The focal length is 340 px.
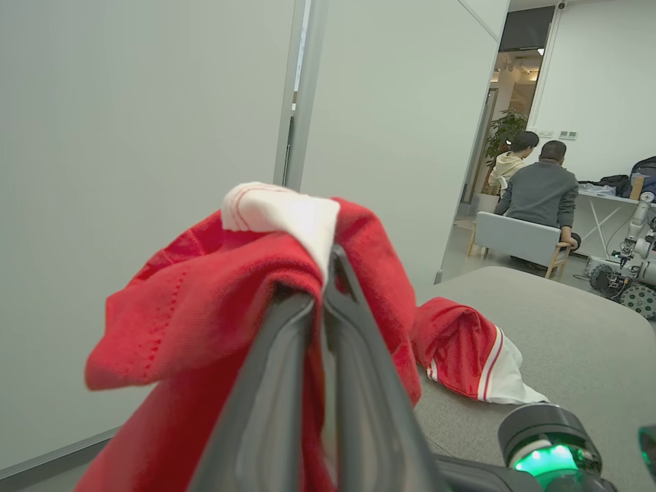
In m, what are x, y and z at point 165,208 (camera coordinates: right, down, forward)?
(-0.295, -0.068, 0.583)

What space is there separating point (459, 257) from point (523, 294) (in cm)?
221.6

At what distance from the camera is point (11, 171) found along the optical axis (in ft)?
1.341

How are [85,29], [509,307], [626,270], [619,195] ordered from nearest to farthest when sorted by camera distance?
[85,29] < [509,307] < [626,270] < [619,195]

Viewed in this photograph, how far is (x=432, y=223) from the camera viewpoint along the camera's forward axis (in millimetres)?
1391

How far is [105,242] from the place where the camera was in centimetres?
52.6

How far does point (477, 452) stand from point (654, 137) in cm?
410.0

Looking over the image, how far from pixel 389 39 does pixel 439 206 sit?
0.703 metres

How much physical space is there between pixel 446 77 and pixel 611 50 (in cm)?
345.4

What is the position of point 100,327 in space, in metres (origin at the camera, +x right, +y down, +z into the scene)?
(-0.399, 0.143, 0.558)

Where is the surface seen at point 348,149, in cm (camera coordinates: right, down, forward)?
(5.5, -26.0, 89.9)

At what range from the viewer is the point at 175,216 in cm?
60.2

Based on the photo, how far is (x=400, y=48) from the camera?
3.064 feet

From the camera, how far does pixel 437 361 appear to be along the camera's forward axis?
1.720 ft

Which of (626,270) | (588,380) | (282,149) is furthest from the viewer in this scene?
(626,270)

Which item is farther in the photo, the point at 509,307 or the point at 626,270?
the point at 626,270

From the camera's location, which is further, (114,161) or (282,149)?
(282,149)

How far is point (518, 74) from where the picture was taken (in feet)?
13.032

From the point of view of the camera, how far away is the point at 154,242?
0.585m

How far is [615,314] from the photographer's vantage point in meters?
0.984

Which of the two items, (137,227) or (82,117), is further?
(137,227)

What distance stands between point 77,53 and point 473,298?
0.949m

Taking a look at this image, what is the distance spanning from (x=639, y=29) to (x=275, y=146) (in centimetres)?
426.5
